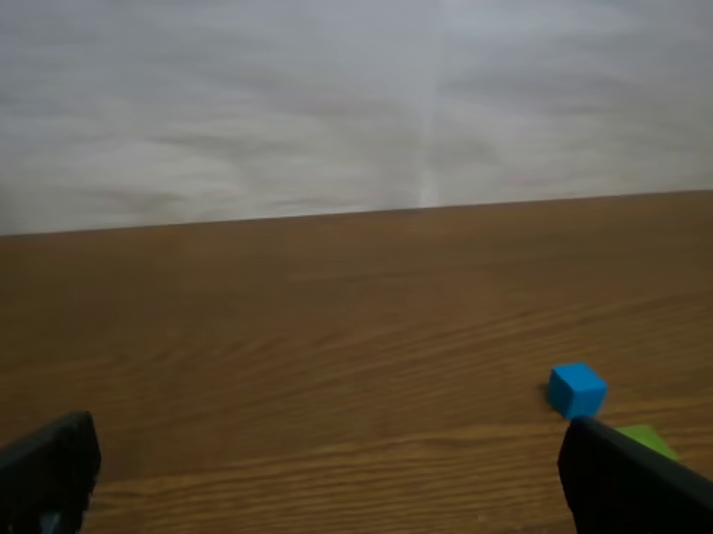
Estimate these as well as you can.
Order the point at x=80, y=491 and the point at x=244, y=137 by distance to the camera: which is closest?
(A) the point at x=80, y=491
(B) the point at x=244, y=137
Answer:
A
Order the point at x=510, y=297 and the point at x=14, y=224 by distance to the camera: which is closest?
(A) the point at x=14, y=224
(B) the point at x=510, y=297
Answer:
B
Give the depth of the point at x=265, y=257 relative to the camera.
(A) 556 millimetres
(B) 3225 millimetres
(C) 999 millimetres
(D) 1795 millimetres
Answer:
A
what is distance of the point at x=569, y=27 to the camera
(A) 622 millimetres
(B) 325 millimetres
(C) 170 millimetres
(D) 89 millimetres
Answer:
A
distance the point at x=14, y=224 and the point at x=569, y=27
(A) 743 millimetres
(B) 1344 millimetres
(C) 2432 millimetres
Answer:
A
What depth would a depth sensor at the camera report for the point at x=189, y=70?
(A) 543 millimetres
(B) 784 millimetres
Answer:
A
